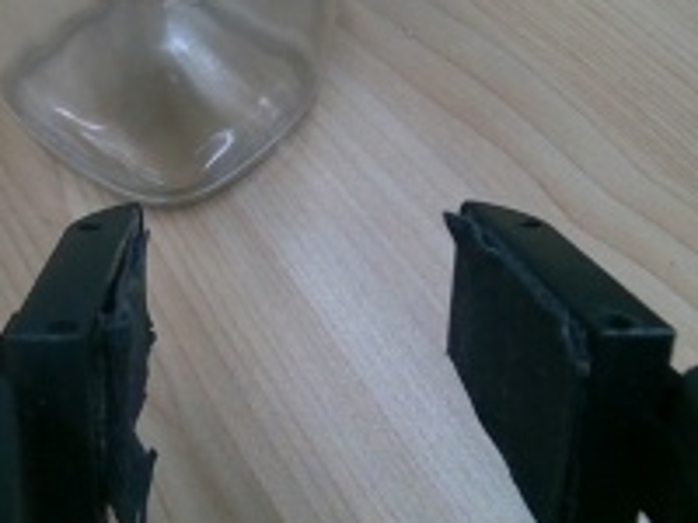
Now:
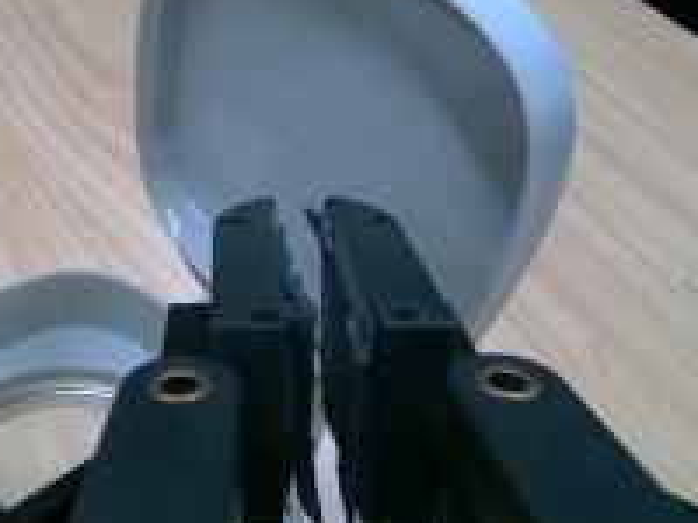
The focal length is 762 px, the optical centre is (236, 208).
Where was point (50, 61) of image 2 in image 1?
out of view
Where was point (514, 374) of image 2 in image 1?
on the gripper
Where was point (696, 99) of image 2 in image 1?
out of view
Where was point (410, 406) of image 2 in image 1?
on the gripper
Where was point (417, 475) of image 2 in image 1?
on the gripper
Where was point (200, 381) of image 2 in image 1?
on the gripper
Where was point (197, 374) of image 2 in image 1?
on the gripper
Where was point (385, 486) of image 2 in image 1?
on the gripper
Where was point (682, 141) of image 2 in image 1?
out of view
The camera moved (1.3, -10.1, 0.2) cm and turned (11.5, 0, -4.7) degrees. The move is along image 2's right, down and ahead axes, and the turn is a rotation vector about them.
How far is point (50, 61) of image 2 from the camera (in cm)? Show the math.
Same point in image 1: out of view, so can't triangulate
Estimated depth ≈ 37.7 cm
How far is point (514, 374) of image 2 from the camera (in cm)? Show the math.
Same point in image 1: it moves with the camera, so can't triangulate
Estimated depth ≈ 7.0 cm
